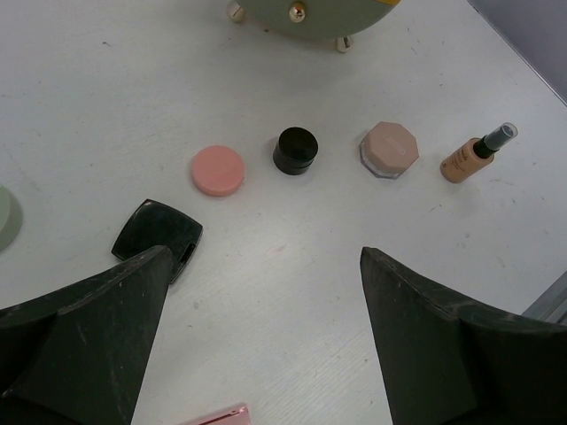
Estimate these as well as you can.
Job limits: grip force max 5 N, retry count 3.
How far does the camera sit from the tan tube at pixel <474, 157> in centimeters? 40.4 centimetres
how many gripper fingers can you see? two
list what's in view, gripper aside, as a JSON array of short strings ["pink round compact", "small black cylinder", "pinkish octagonal compact", "tan bottle with dark cap", "black squarish case", "pale green round item", "green rounded object with gold knob", "pink item at bottom edge", "white table"]
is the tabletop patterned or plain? plain white
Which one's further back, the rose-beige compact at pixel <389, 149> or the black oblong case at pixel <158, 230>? the rose-beige compact
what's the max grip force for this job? 5 N
